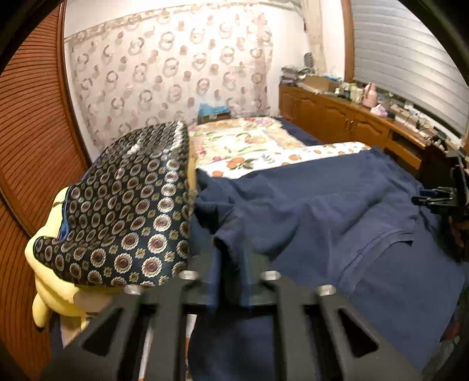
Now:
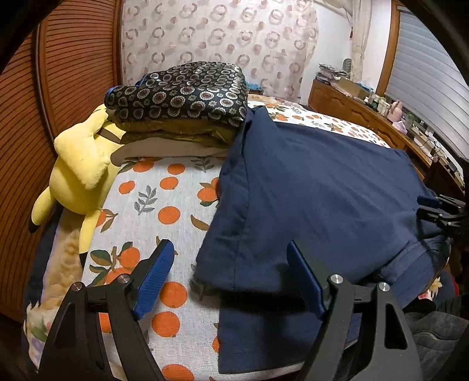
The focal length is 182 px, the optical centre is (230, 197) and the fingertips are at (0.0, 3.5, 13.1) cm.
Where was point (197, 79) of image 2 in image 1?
[118, 193]
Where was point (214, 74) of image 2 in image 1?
[138, 174]
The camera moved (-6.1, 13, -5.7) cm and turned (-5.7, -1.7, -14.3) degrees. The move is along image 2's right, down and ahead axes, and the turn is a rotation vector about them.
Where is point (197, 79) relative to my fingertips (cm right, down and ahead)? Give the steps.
Match in image 1: (118, 193)
Lens distortion: too large to triangulate
Depth ≈ 23.6 cm
Right of the camera ≈ -5.1 cm
Down from the camera ≈ -18.3 cm
Offset = (right, down, depth) - fingertips = (-5.1, -18.3, 23.6) - (0.0, 3.5, 13.1) = (-5.1, -21.8, 10.5) cm
Between the fingers? no
